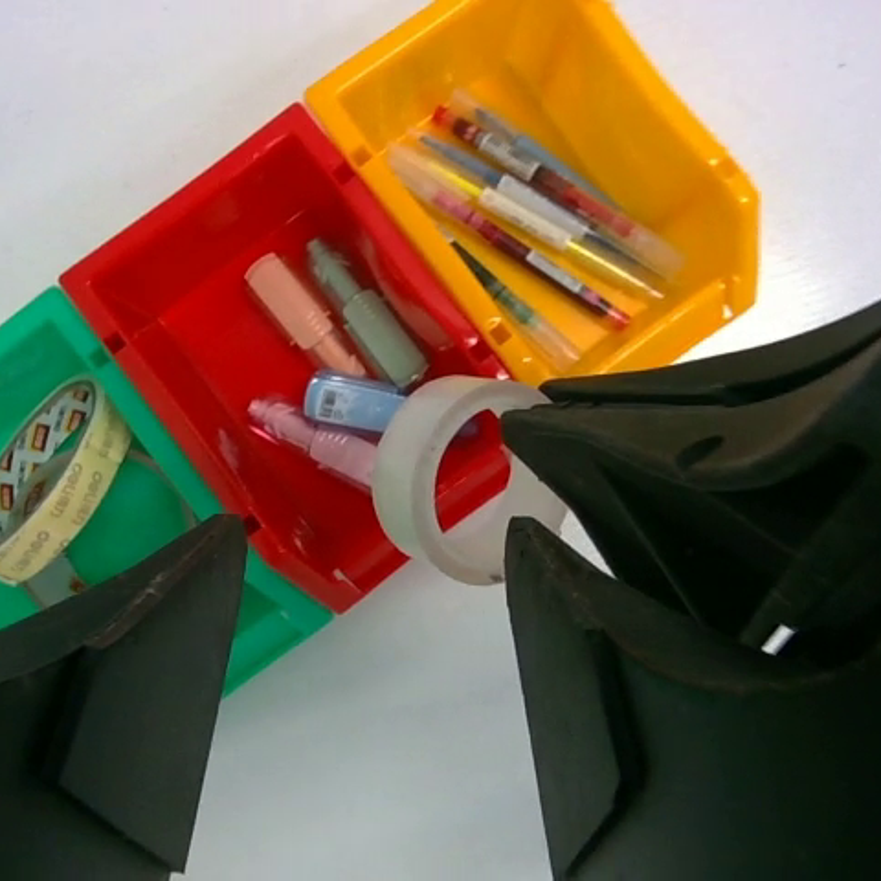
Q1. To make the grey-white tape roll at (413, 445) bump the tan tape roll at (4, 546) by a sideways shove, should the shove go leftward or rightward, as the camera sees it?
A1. leftward

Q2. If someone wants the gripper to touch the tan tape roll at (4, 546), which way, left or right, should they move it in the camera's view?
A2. left

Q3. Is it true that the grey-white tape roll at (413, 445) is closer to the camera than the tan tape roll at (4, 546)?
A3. yes

